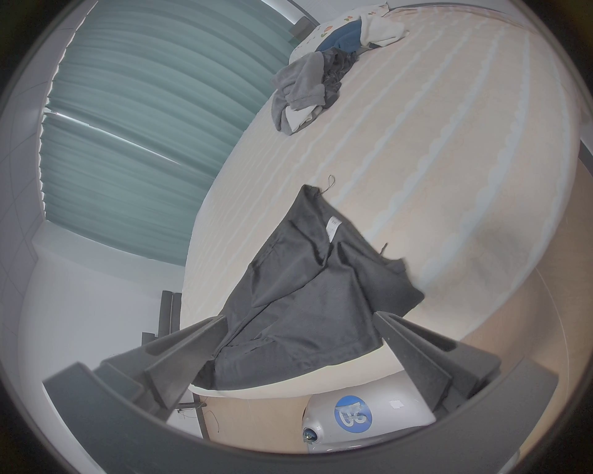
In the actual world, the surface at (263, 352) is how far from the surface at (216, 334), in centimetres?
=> 20 centimetres.
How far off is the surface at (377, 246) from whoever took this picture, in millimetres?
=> 166 millimetres.
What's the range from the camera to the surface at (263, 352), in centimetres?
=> 22 centimetres.
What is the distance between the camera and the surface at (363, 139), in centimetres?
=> 22 centimetres.
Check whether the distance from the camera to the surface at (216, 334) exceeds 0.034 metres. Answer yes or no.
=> Yes.
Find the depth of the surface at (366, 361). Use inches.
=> 5 inches.
